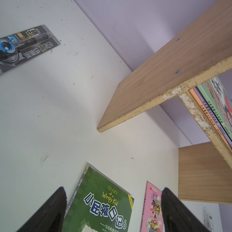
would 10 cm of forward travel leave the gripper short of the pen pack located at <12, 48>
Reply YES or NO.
YES
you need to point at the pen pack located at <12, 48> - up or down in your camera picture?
up
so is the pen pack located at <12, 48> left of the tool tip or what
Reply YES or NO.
YES
